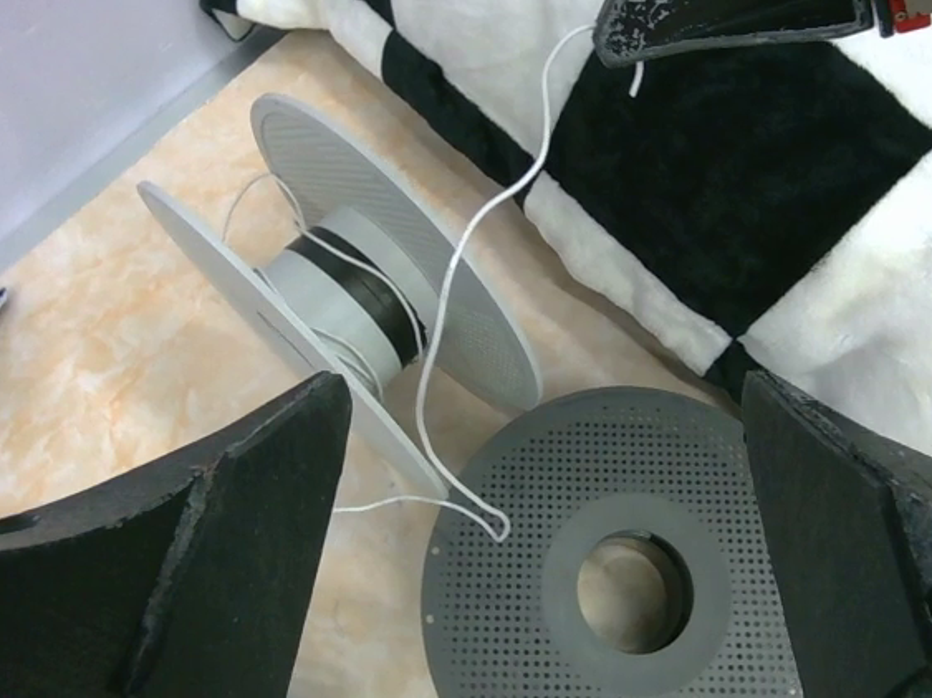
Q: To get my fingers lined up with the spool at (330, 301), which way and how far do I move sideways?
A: 9.3 centimetres left
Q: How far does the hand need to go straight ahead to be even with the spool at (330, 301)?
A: 11.9 centimetres
